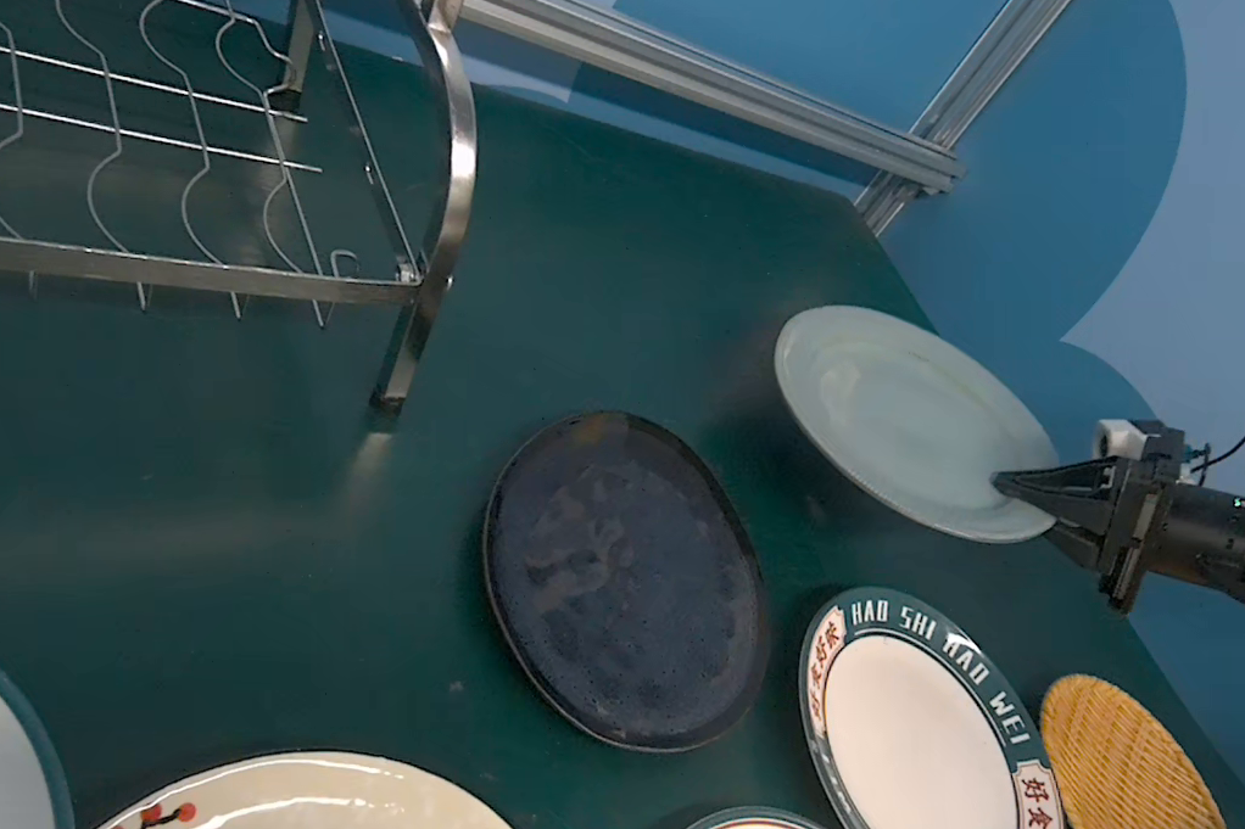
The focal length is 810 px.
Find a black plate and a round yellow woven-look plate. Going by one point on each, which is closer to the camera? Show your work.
Black plate: at (623, 576), depth ≈ 42.3 cm
Round yellow woven-look plate: at (1143, 815), depth ≈ 58.4 cm
Compare the depths: 42.3 < 58.4
Answer: black plate
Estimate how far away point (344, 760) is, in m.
0.294
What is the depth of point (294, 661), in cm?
32.4
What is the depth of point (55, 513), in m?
0.305
